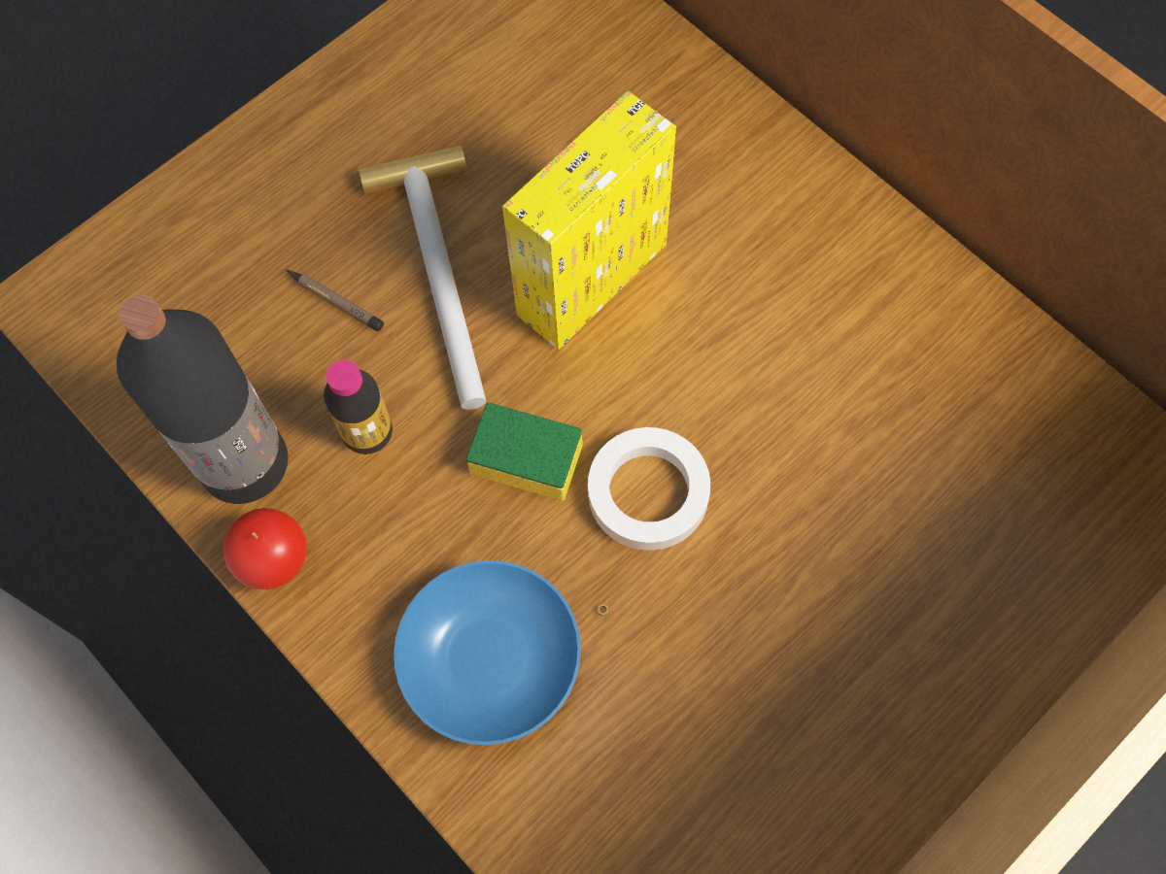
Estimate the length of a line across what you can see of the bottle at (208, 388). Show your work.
Physical size: about 8.5 cm
Endpoints: (156, 428), (239, 365)
Size in pixels = sqrt((239 - 156)^2 + (428 - 365)^2) = 104 px
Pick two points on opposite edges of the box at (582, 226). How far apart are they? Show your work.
Physical size: about 21.6 cm
Endpoints: (514, 294), (674, 137)
Size in pixels = sqrt((674 - 514)^2 + (294 - 137)^2) = 224 px
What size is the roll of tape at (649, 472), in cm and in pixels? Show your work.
Physical size: about 12.0 cm
Endpoints: (649, 427), (649, 550)
Size in pixels = 550 - 427 = 123 px
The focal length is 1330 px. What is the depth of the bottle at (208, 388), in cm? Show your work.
Depth = focal length * physical size / size in pixels = 1330 * 8.5 / 104 = 108.7 cm
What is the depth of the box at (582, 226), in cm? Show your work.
Depth = focal length * physical size / size in pixels = 1330 * 21.6 / 224 = 128.3 cm
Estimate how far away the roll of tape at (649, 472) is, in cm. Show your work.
Depth = focal length * physical size / size in pixels = 1330 * 12.0 / 123 = 129.8 cm
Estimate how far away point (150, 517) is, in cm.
216.5
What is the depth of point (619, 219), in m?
1.228
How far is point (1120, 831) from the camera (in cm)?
195.6
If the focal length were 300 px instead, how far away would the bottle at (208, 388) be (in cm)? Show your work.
Depth = focal length * physical size / size in pixels = 300 * 8.5 / 104 = 24.5 cm
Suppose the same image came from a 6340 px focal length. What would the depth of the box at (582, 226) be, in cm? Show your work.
Depth = focal length * physical size / size in pixels = 6340 * 21.6 / 224 = 611.4 cm
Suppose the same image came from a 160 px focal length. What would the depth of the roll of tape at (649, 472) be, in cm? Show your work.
Depth = focal length * physical size / size in pixels = 160 * 12.0 / 123 = 15.6 cm
